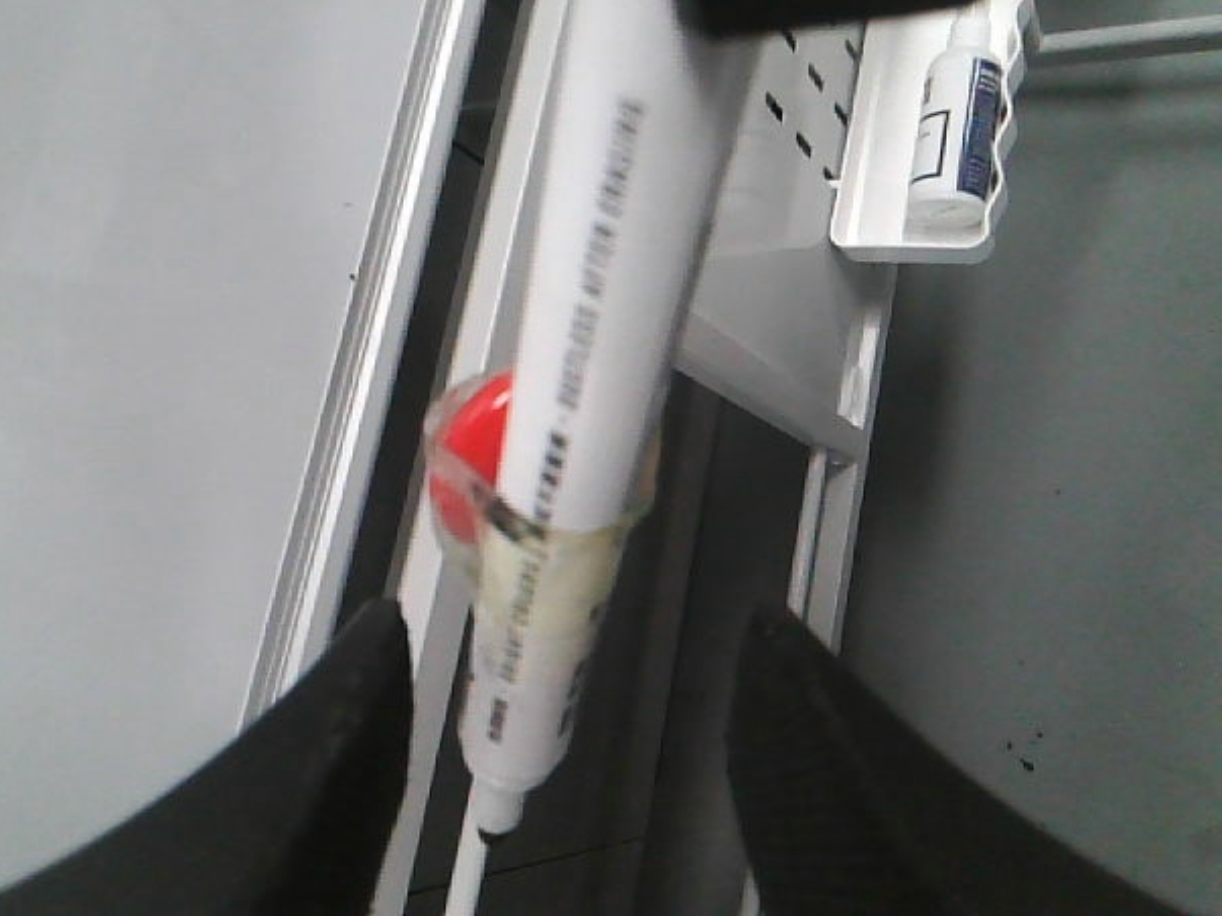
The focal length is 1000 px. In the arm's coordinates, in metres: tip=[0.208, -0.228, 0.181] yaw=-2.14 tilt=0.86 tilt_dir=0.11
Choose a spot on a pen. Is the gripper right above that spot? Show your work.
Pen: pixel (604, 327)
Where the gripper would land: (571, 673)
Error right in the image ~ 0.023 m
Error up in the image ~ 0.029 m
Image right, in the arm's axes = (cos(yaw), sin(yaw)) = (cos(-2.14), sin(-2.14)) = (-0.539, -0.842)
Image up, in the arm's axes = (-sin(yaw), cos(yaw)) = (0.842, -0.539)
Move = error right * image right + error up * image up = 0.023 * (-0.539, -0.842) + 0.029 * (0.842, -0.539) = (0.012, -0.035) m
Target = tip + move = (0.208, -0.228) + (0.012, -0.035) = (0.220, -0.263) m
Length of the move = sqrt(0.012**2 + (-0.035)**2) = 0.037 m
Lined up (within 0.02 m)? 0.037 >= 0.02, so no
